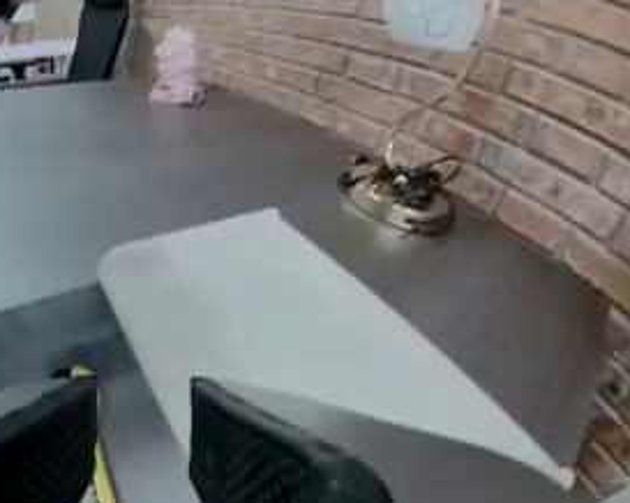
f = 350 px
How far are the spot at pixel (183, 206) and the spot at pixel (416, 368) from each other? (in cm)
30.7 centimetres
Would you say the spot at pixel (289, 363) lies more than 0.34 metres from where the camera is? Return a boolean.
false
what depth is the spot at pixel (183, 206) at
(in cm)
39.3 centimetres
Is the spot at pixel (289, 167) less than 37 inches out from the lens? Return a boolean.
true
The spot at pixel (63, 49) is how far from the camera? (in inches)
49.1 inches
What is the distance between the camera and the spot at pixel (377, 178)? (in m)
0.540 metres
